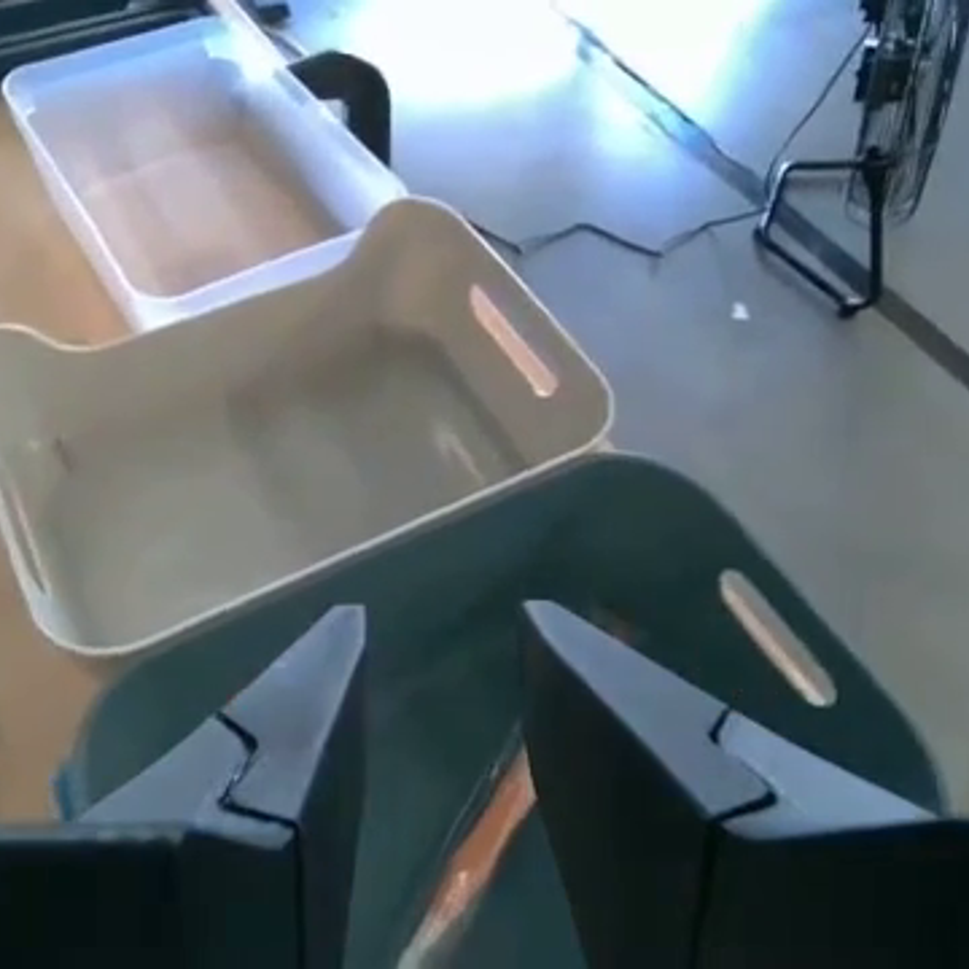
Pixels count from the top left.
Does the handle located at x=335, y=71 lie on the left-hand or right-hand side of the gripper? Answer: left
fingers to the grey bin located at x=609, y=539 how far
Report lengths in inches. Leave out the unit. Answer: 7.9
How far would my fingertips travel in a straight line to get to the white bin located at x=213, y=453 in inches? Leave out the unit. Answer: 10.7
How far above or below the gripper's pointing line is the handle located at x=335, y=71 in the wrist camera image in inches? Answer: up 4.0
